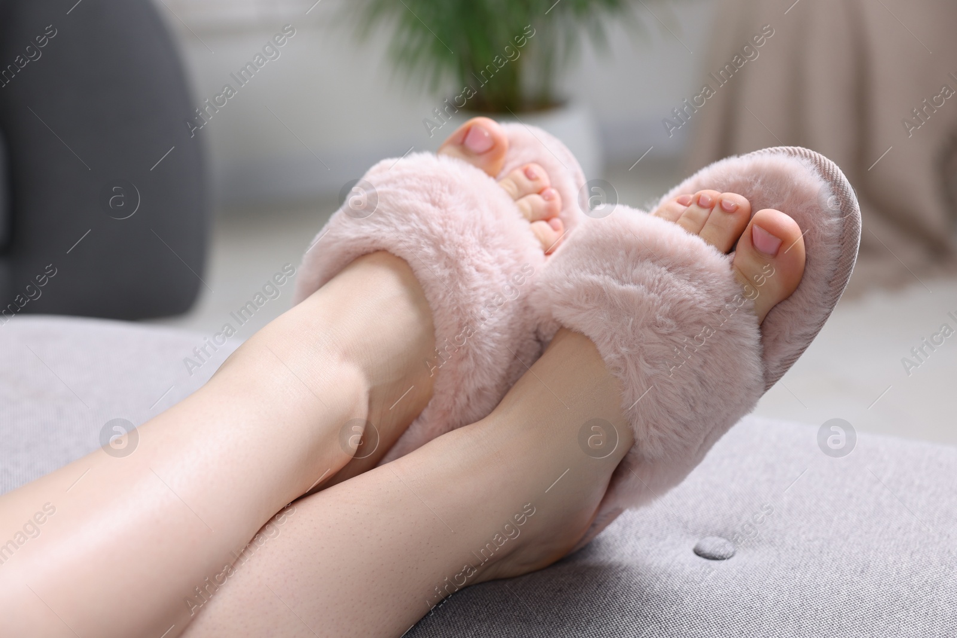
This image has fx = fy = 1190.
Q1. How far is the pink fluffy slipper at (696, 311) from where the picture was taken? Reply in plain English.
A1. The distance from the camera to the pink fluffy slipper at (696, 311) is 58.0 cm.

